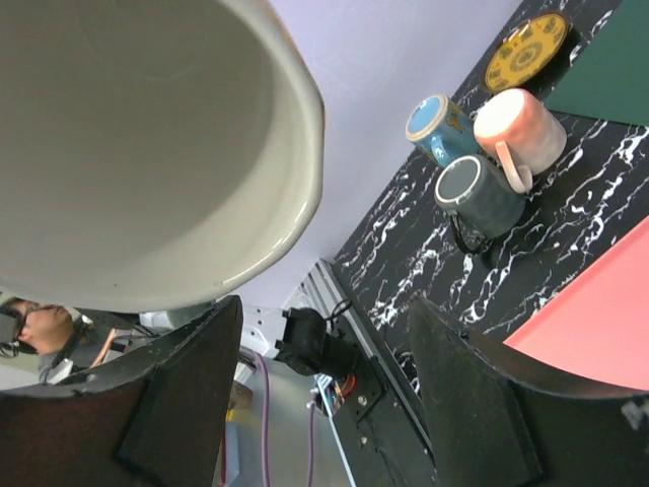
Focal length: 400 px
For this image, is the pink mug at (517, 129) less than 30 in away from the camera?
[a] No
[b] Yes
b
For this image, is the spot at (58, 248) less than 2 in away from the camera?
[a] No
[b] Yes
a
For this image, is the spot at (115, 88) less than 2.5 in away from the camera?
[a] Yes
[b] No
b
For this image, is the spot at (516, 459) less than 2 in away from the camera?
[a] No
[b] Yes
a
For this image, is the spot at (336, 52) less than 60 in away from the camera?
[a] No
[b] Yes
b
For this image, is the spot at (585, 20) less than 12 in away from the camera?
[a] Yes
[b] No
b
